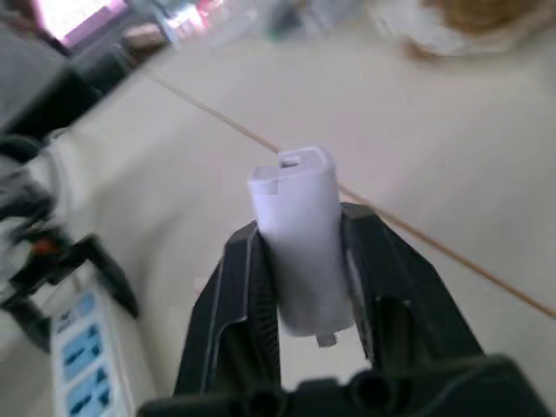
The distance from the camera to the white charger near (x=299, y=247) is 8.2cm.
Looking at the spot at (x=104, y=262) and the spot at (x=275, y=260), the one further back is the spot at (x=104, y=262).
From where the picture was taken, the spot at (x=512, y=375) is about 4.8cm away.
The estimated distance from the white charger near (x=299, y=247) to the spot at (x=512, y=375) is 4.6cm.
